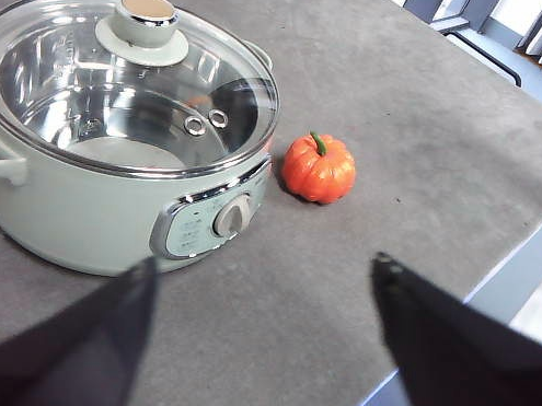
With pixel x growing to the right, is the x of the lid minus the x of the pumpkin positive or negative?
negative
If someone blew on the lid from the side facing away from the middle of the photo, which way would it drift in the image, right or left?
right
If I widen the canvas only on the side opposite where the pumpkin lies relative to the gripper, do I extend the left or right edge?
left
